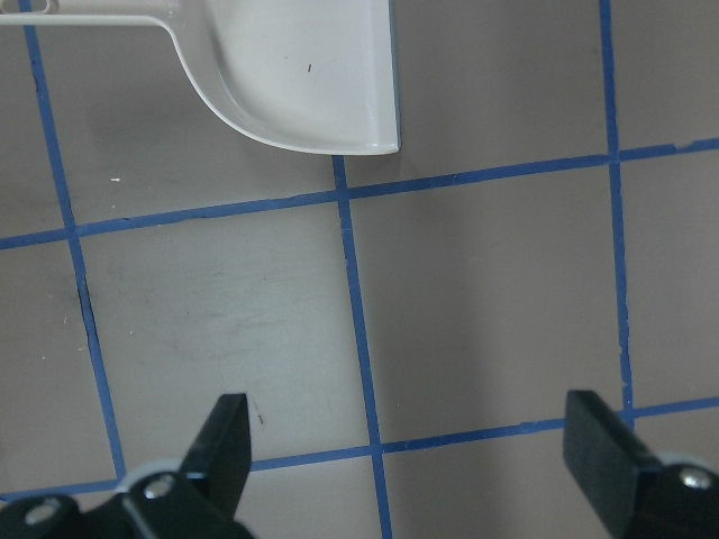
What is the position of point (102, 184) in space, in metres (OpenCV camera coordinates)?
(-0.229, -0.072, 0.452)

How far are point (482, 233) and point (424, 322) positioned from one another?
0.095 m

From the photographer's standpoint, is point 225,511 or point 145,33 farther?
point 145,33

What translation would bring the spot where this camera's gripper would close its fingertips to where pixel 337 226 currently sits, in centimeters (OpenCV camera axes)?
(-3.9, -7.5, 30.1)

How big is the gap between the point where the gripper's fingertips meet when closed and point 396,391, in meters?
0.332

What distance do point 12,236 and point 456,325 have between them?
0.399 m

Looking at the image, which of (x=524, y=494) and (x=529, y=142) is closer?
(x=529, y=142)

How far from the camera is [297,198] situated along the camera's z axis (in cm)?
45.6

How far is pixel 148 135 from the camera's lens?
17.60 inches

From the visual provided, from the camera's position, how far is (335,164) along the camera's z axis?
453mm

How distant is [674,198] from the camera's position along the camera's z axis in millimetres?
461

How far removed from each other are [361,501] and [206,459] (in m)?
0.430

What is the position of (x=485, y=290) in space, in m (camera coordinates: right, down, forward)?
(0.105, 0.020, 0.470)

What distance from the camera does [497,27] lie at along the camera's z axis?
1.435 ft

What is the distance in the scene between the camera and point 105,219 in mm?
457

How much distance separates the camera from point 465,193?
1.500 ft

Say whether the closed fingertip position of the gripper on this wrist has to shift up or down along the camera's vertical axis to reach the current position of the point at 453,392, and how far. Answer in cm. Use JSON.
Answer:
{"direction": "down", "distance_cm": 7.6}

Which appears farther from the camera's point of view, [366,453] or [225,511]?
[366,453]

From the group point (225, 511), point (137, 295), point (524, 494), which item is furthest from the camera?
point (524, 494)

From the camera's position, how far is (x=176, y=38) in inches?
15.32

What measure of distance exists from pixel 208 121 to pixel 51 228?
0.167 meters

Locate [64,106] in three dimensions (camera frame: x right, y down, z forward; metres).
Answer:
(-0.257, -0.137, 0.442)

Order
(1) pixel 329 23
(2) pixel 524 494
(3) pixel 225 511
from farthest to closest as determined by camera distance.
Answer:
(2) pixel 524 494 > (1) pixel 329 23 > (3) pixel 225 511

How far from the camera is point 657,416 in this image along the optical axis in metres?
0.490

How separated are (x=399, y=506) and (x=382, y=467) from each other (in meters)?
0.043

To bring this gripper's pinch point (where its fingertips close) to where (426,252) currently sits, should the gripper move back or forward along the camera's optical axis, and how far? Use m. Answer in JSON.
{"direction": "forward", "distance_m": 0.305}

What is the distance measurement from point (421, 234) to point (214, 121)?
0.664ft
